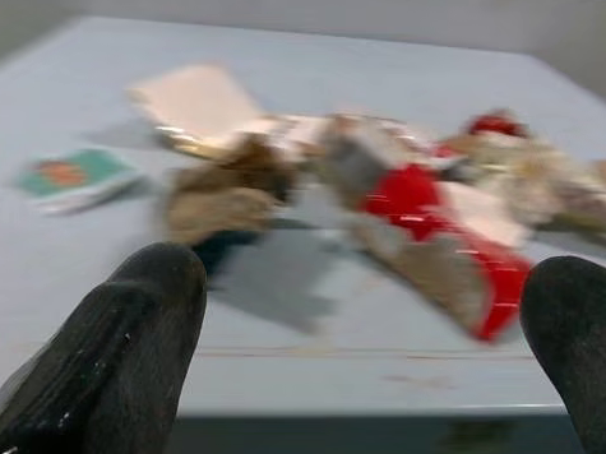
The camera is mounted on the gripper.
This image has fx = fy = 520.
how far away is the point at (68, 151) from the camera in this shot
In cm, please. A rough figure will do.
Maybe 42 centimeters.
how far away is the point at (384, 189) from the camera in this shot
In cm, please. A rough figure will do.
Maybe 31 centimeters.
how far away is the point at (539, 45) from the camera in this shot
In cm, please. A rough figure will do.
Maybe 94 centimeters.
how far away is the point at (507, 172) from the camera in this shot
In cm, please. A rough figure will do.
Maybe 39 centimeters.
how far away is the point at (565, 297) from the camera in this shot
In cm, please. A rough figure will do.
Maybe 9 centimeters.
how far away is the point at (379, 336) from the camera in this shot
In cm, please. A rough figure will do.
Maybe 27 centimeters.
